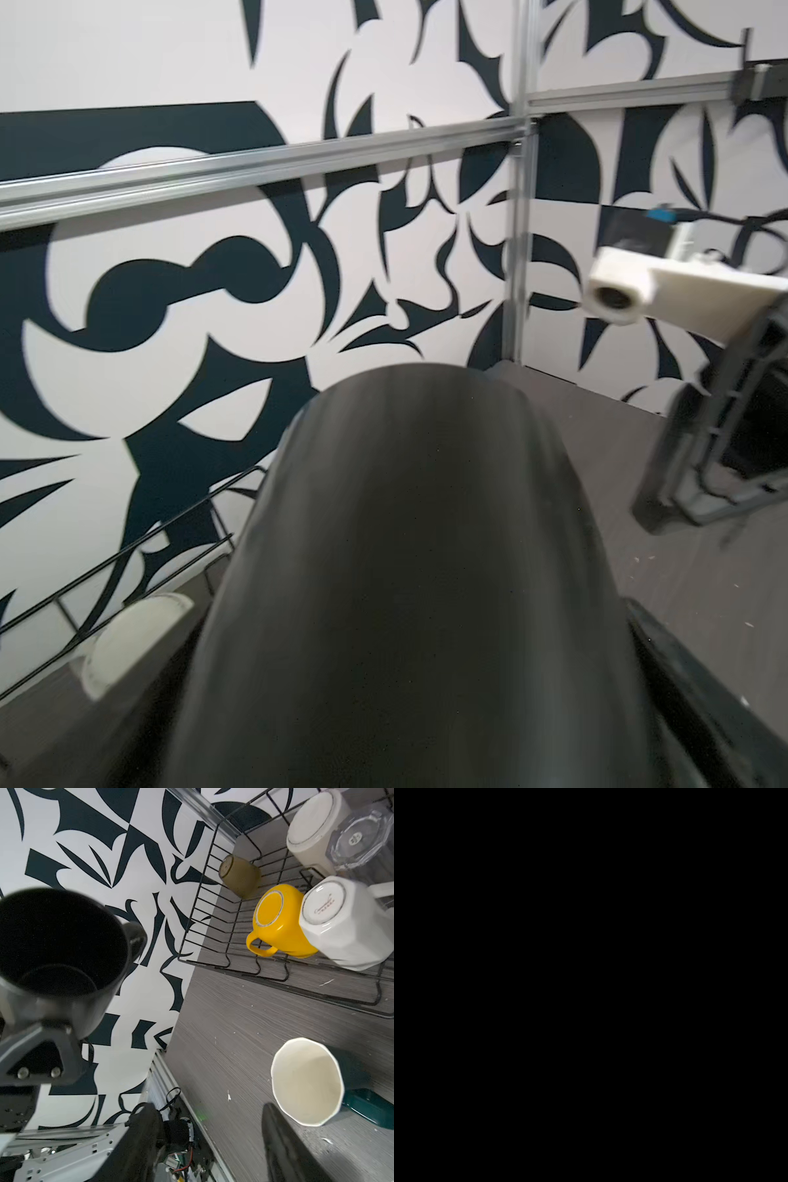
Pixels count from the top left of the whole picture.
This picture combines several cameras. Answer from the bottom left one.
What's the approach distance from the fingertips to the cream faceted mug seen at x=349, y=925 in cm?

15.7 centimetres

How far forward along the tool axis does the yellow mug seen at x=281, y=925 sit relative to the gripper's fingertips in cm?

23.4 centimetres

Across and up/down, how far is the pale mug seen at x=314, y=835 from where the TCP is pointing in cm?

right by 13.5 centimetres, then up by 12.5 centimetres

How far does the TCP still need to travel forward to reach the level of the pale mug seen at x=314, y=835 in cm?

28.7 centimetres

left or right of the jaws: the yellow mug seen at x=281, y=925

right

